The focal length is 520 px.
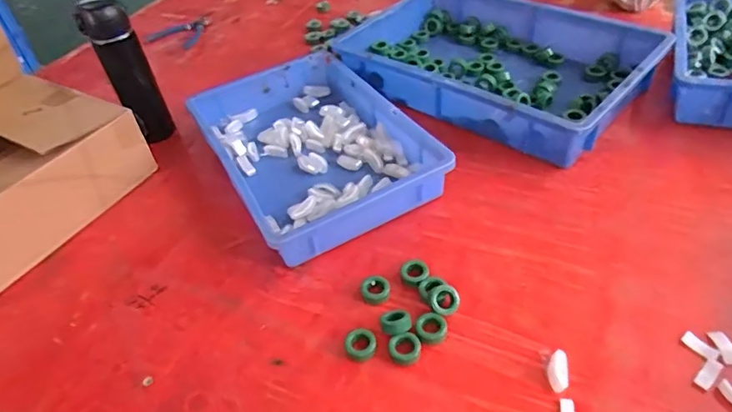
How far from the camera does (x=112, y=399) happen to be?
508 mm

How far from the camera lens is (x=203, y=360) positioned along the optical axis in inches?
20.80

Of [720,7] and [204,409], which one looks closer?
[204,409]

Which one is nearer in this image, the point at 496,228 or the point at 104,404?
the point at 104,404

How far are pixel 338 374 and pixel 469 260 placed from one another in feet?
0.644

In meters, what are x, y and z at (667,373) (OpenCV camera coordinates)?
(0.269, 0.149, 0.468)

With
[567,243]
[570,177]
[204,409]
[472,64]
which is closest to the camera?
[204,409]

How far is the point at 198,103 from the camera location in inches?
30.68

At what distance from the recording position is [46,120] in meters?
0.697

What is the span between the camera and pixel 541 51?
838 mm

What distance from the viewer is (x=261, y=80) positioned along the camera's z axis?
2.684 ft

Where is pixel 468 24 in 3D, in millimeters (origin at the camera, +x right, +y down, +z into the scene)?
(185, -326, 943)

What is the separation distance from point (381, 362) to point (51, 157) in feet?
1.507

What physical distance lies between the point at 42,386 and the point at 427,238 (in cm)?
43.2

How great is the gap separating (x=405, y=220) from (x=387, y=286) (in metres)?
0.111

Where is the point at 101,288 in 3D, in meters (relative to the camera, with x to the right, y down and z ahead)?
(-0.309, 0.097, 0.612)

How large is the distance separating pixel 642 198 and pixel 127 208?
0.666 m

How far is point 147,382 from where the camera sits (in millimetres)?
518

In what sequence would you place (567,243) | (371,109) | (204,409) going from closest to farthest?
(204,409) → (567,243) → (371,109)

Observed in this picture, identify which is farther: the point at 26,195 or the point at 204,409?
the point at 26,195

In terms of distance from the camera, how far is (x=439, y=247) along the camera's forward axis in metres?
0.609

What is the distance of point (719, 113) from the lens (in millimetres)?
676

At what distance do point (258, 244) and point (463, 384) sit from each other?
11.49 inches
